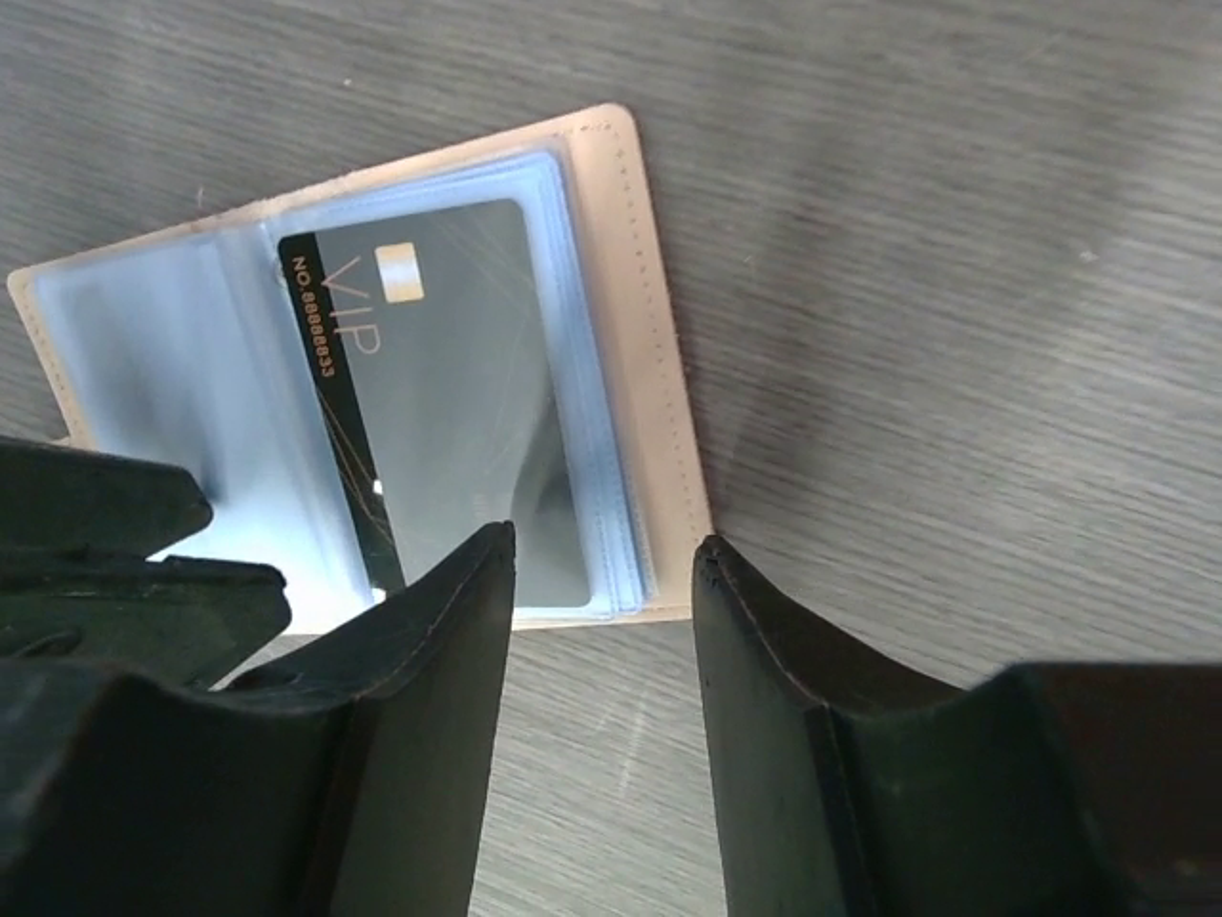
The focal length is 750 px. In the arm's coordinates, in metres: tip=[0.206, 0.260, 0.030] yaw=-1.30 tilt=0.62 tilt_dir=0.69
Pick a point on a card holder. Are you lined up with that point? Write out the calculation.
Card holder: pixel (592, 142)
Going straight down, the gripper lands at: (614, 528)
Gap right in the image ≈ -0.005 m
Gap up in the image ≈ 0.076 m
Image right, in the arm's axes = (cos(yaw), sin(yaw)) = (cos(-1.30), sin(-1.30)) = (0.267, -0.964)
Image up, in the arm's axes = (-sin(yaw), cos(yaw)) = (0.964, 0.267)
Move = gap right × image right + gap up × image up = -0.005 × (0.267, -0.964) + 0.076 × (0.964, 0.267) = (0.072, 0.025) m
New position = tip + move = (0.206, 0.260) + (0.072, 0.025) = (0.278, 0.285) m
Distance to move = √(0.072² + 0.025²) = 0.076 m
Lined up (within 0.02 m)? 0.076 ≥ 0.02, so no
